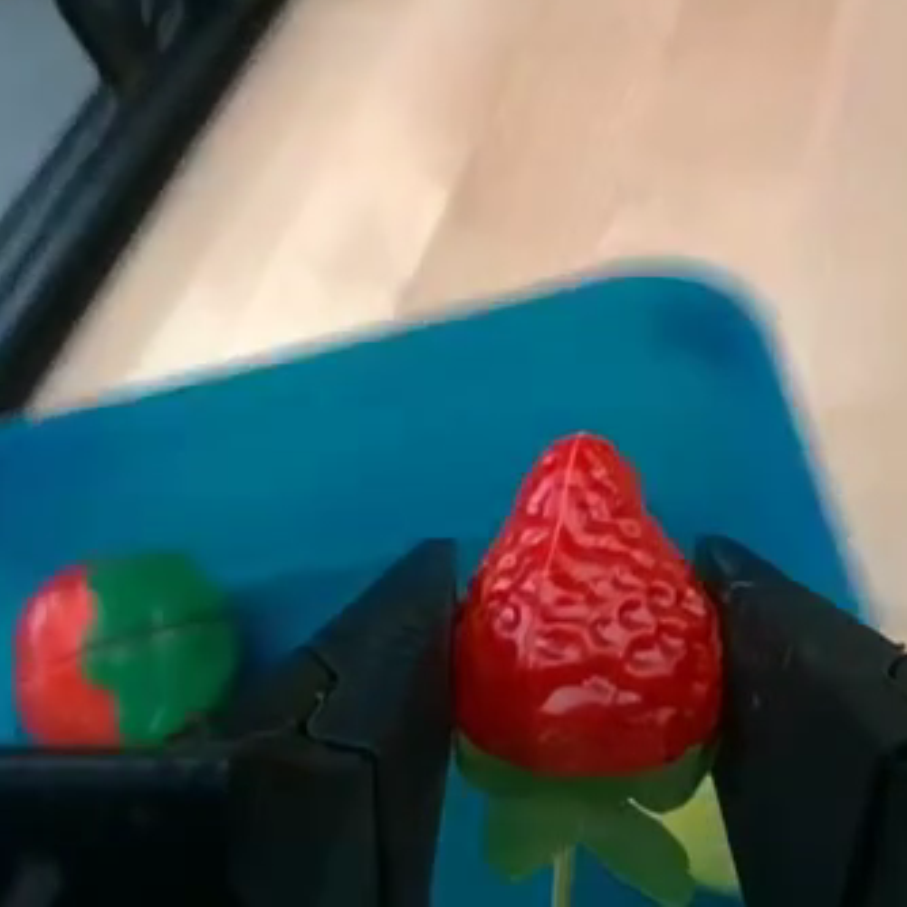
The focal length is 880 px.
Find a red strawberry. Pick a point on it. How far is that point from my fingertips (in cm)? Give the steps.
Where the fingertips would meet: at (578, 580), depth ≈ 11.0 cm
Red strawberry: at (585, 620), depth ≈ 8.1 cm
Forward = object depth - fingertip depth = 8.1 - 11.0 = -2.9 cm
Right of the fingertips ≈ -0.2 cm
Down from the fingertips ≈ -0.1 cm
Distance = √(forward² + right² + down²) = √((-2.9)² + (-0.2)² + (-0.1)²) = 2.9 cm
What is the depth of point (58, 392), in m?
0.250
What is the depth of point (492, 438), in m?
0.168
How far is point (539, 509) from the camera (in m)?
0.093
